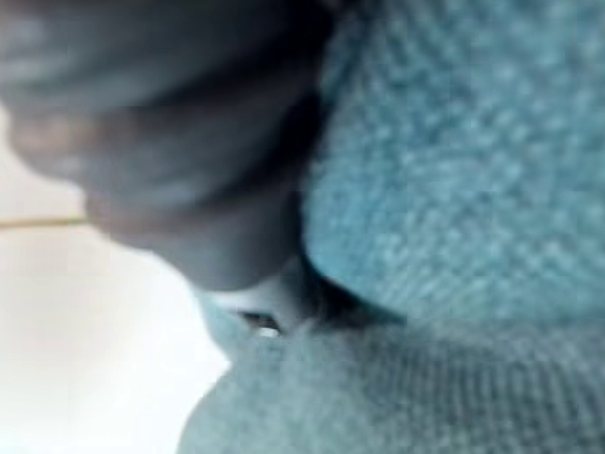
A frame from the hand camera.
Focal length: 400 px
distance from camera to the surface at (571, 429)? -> about 5.7 centimetres
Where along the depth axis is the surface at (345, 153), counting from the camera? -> about 7.4 centimetres
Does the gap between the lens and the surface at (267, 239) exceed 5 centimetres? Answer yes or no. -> yes
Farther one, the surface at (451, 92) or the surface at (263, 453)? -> the surface at (263, 453)
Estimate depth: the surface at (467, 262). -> about 6.7 centimetres
